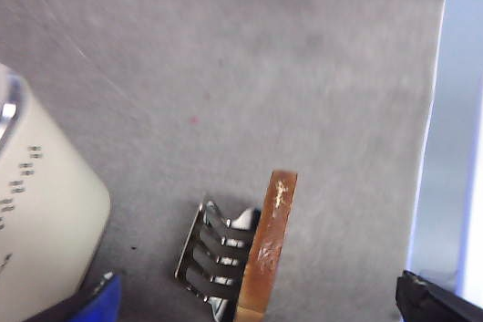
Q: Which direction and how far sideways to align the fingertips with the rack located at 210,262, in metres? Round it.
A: 0.05 metres left
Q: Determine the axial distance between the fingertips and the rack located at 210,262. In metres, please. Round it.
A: 0.24 metres
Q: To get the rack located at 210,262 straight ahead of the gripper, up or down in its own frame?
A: down
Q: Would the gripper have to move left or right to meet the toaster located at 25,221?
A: left
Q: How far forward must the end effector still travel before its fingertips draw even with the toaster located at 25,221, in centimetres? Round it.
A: 15 centimetres
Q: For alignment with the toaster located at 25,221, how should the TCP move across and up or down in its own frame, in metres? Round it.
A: 0.16 metres left and 0.04 metres down
